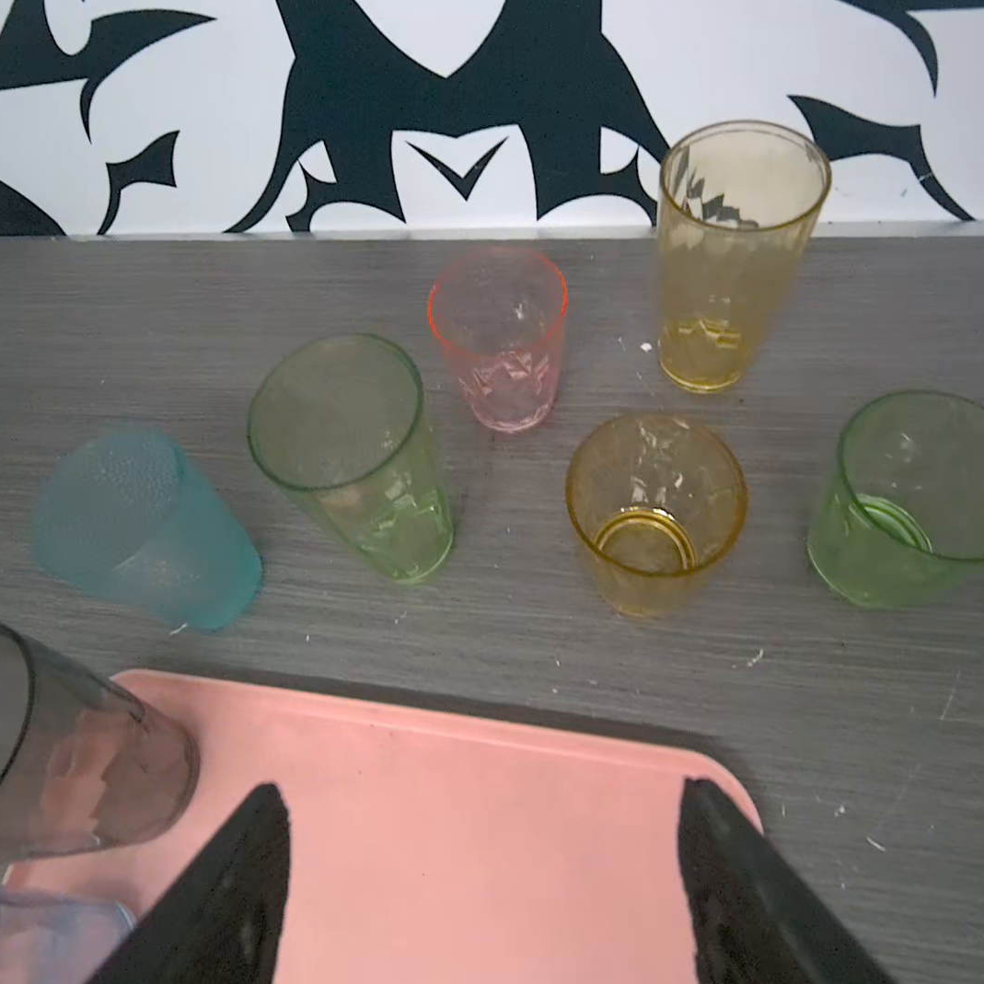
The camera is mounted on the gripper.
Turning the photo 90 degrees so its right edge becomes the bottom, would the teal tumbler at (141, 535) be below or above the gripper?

Above.

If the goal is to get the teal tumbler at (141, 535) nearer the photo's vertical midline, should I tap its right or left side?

Left.

